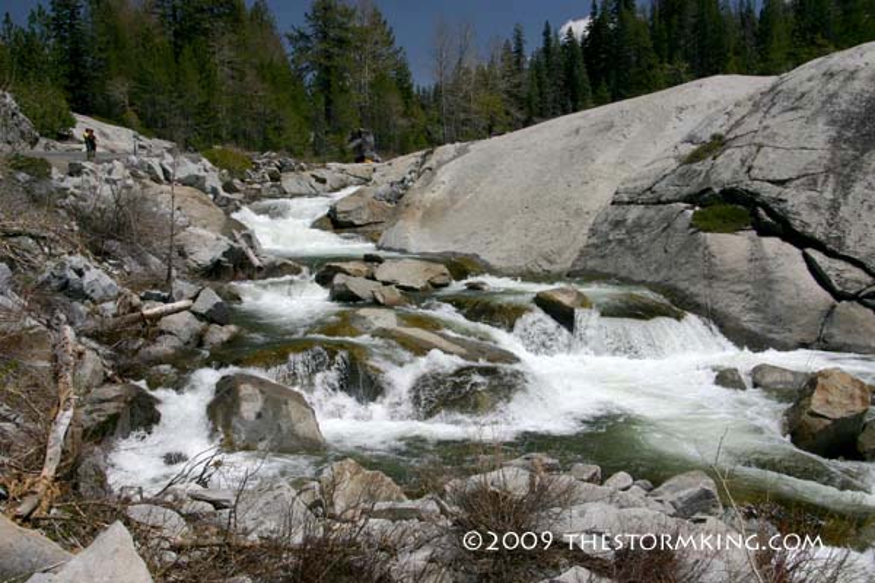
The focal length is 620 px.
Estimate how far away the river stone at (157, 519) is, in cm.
364.6
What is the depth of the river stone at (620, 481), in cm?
618.0
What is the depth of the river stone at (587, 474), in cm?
646.5
